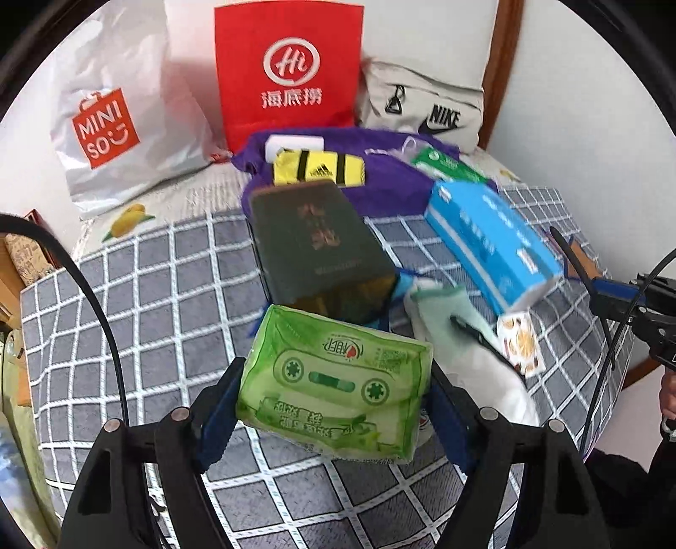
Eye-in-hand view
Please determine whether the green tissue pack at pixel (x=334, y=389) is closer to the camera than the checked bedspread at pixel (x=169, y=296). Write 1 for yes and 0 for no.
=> 1
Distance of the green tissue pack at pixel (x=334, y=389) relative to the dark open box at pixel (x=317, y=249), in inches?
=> 4 inches.
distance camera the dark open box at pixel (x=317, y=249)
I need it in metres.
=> 0.16 metres.
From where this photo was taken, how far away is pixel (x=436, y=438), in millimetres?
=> 154 millimetres.
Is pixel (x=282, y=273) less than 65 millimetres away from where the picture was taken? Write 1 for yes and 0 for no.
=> 0
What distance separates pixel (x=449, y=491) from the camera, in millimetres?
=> 129 millimetres.
